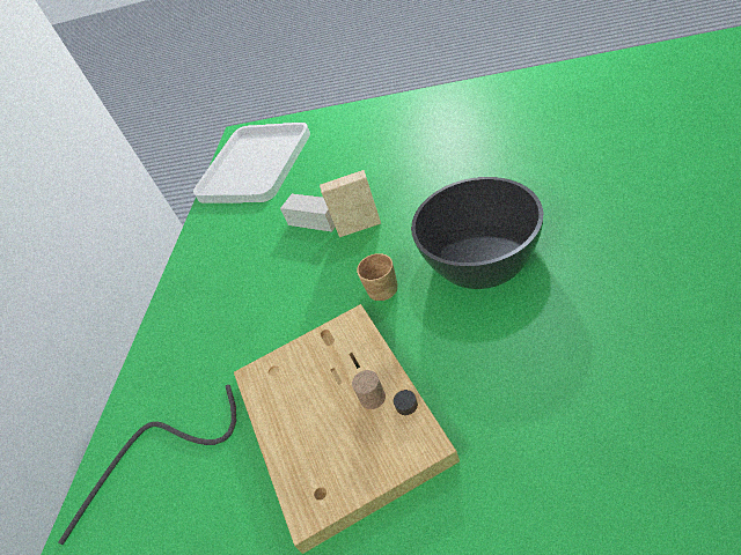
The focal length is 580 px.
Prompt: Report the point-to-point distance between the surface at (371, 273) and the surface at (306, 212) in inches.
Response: 5.9 in.

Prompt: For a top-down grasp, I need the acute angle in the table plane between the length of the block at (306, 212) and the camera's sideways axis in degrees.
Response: 26°.

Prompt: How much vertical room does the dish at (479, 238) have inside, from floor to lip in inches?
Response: 2.3 in.

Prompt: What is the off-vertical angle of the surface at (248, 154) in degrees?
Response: 90°.

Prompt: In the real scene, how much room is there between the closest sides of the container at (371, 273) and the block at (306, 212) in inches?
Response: 4.7 in.

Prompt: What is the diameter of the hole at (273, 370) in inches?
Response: 0.5 in.

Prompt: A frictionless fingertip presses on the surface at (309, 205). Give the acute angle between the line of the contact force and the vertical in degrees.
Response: 1°.

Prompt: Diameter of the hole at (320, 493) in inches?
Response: 0.5 in.

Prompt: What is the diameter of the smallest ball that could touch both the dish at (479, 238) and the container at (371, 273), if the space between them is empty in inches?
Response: 1.3 in.

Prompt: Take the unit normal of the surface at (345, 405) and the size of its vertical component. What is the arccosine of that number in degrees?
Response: 0°.

